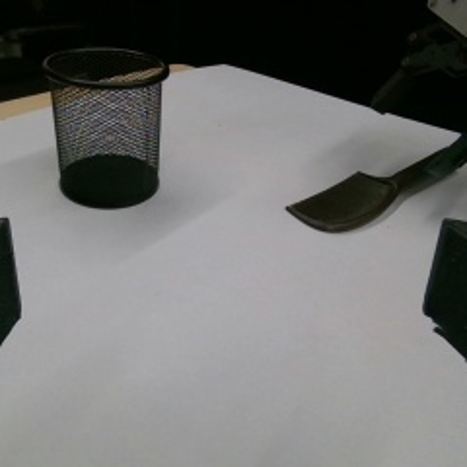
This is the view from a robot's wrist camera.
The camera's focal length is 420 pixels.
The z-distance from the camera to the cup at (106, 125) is 0.290 m.
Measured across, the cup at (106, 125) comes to 0.076 m.
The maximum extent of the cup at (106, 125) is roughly 0.128 m.
